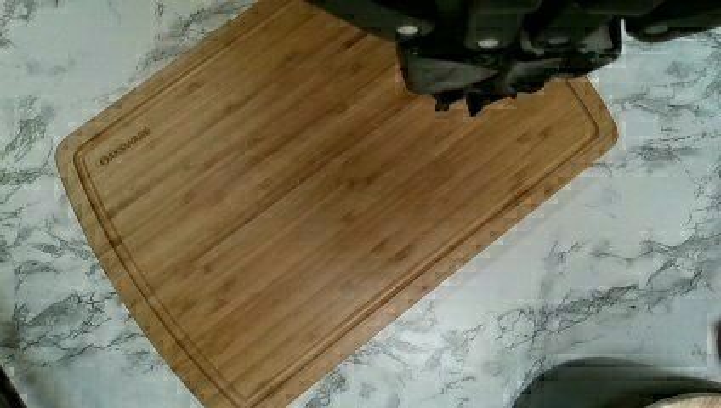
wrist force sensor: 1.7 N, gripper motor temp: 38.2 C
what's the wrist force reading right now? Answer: The wrist force sensor reads 1.7 N.
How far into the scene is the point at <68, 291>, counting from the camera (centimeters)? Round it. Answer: roughly 43 centimeters
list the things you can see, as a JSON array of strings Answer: ["wooden cutting board", "marble-patterned surface", "black gripper", "dark rounded object at the bottom right corner"]
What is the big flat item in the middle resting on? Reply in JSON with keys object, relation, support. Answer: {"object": "wooden cutting board", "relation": "on", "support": "marble-patterned surface"}
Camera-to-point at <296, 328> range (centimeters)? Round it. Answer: roughly 42 centimeters
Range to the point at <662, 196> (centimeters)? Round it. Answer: roughly 44 centimeters
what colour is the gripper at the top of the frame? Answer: The gripper is black.
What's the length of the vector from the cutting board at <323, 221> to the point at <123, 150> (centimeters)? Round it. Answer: roughly 19 centimeters
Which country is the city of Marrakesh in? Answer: Morocco
